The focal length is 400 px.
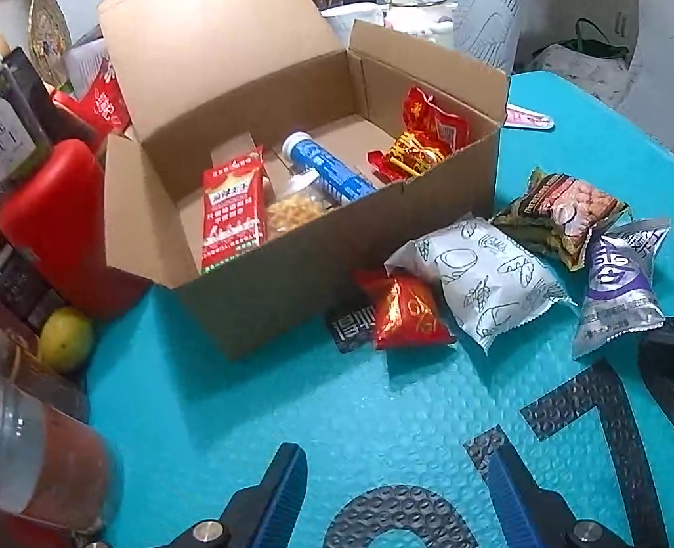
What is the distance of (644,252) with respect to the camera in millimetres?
214

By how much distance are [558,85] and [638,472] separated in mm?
459

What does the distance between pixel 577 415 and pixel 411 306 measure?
0.12 m

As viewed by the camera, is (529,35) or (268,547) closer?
(268,547)

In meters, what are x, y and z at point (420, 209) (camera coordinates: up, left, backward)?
(0.041, -0.051, -0.250)

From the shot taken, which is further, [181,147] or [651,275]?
[181,147]

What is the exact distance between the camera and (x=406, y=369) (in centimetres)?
23.7

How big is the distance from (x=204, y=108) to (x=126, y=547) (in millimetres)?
377

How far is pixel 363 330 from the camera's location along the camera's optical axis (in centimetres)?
26.4

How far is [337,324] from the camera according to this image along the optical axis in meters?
0.27

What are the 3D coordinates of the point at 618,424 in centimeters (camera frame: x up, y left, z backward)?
(-8.1, -16.2, -17.9)

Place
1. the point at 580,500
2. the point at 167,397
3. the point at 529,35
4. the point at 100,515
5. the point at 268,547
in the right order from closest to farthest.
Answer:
the point at 268,547 < the point at 580,500 < the point at 100,515 < the point at 167,397 < the point at 529,35

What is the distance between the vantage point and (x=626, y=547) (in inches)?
1.99

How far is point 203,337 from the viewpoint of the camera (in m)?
0.29

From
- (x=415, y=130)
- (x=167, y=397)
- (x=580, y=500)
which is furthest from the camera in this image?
(x=415, y=130)

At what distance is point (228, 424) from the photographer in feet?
0.79

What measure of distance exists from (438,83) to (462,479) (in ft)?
0.93

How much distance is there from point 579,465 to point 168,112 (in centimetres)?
44.1

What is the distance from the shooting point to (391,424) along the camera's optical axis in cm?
21.6

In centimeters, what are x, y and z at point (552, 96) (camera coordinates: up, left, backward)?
(22.9, -24.9, -40.9)

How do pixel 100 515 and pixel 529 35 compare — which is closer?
pixel 100 515

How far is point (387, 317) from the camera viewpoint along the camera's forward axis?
23.0cm

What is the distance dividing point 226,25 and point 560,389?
45.9 cm
